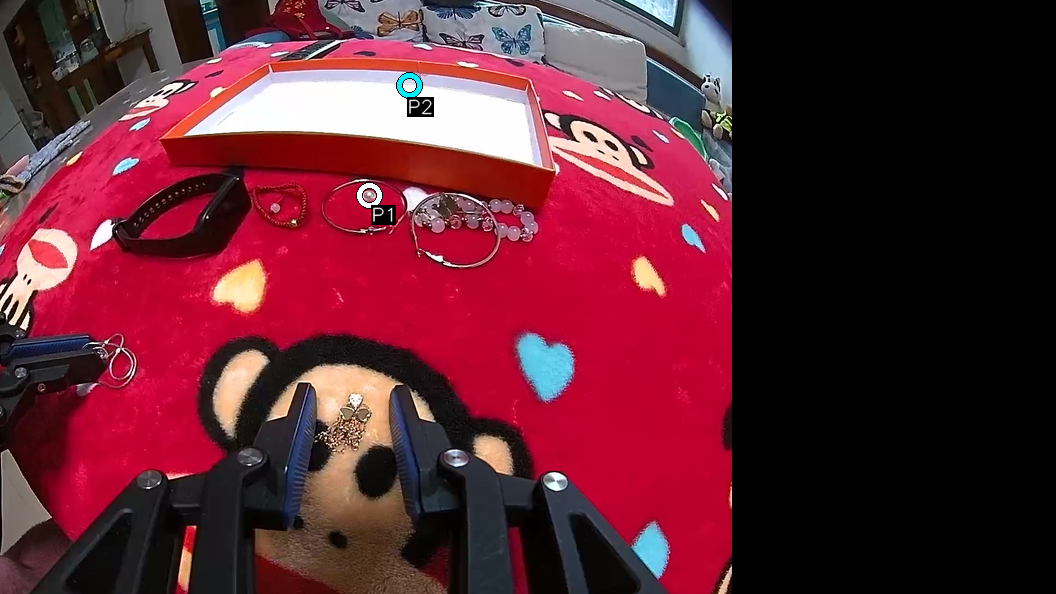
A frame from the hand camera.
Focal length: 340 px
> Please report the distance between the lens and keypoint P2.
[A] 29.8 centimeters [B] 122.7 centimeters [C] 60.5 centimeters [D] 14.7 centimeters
[A]
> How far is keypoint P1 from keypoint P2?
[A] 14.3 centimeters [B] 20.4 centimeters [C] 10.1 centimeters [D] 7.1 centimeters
[B]
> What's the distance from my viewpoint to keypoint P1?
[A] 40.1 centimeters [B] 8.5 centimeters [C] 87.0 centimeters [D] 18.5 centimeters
[D]
